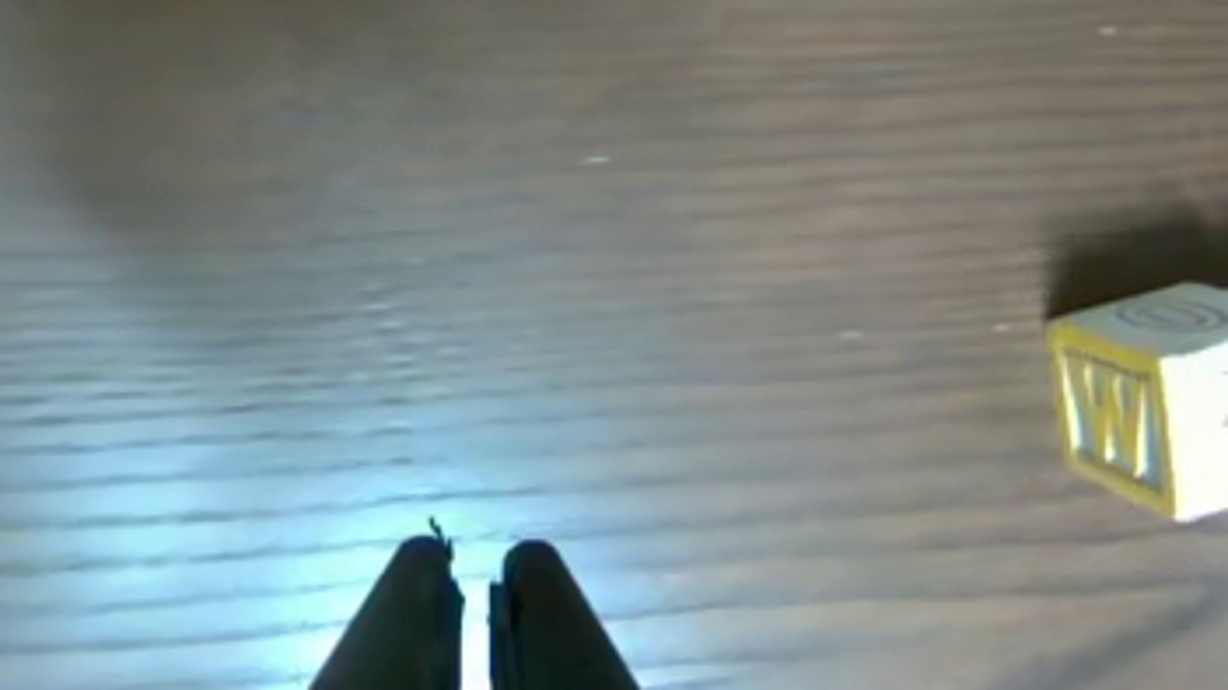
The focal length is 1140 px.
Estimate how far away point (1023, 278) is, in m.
0.213
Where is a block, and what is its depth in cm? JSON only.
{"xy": [1187, 366], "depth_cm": 18.9}
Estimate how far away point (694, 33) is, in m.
0.196
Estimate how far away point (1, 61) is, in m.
0.176
